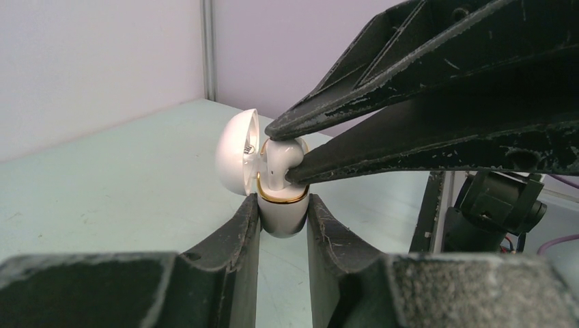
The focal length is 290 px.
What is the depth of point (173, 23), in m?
0.77
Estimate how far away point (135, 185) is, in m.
0.52
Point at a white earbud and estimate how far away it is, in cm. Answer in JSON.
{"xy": [284, 152], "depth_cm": 11.4}
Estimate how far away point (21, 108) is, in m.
0.54
